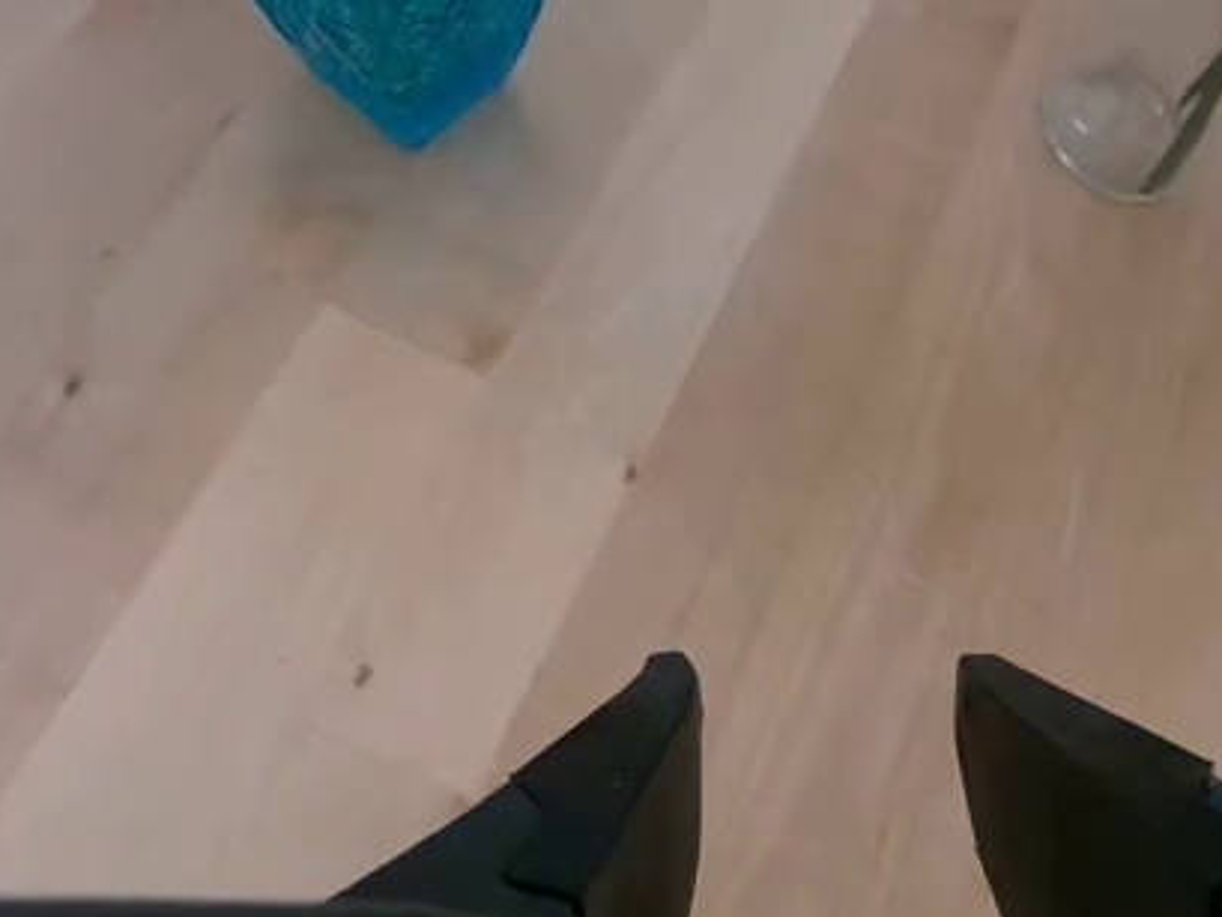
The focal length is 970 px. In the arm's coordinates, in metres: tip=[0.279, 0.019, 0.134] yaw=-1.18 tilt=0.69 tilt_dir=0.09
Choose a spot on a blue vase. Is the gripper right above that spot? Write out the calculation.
Blue vase: at (410, 58)
Where the gripper would land: (646, 791)
Error right in the picture ≈ -0.070 m
Error up in the picture ≈ 0.169 m
Picture right, in the arm's axes = (cos(yaw), sin(yaw)) = (cos(-1.18), sin(-1.18)) = (0.381, -0.925)
Picture up, in the arm's axes = (-sin(yaw), cos(yaw)) = (0.925, 0.381)
Move = error right × picture right + error up × picture up = -0.070 × (0.381, -0.925) + 0.169 × (0.925, 0.381) = (0.130, 0.129) m
New position = tip + move = (0.279, 0.019) + (0.130, 0.129) = (0.409, 0.148) m
Length of the move = √(0.130² + 0.129²) = 0.183 m
Lined up (within 0.02 m)? 0.183 ≥ 0.02, so no
